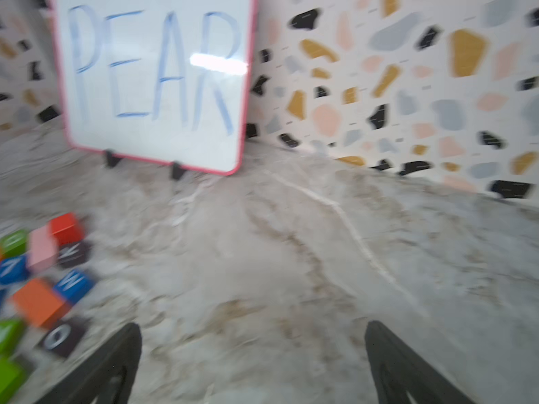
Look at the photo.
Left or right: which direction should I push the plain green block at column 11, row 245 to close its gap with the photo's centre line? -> right
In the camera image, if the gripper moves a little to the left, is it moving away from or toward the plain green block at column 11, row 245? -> toward
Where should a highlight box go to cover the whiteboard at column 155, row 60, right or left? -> left
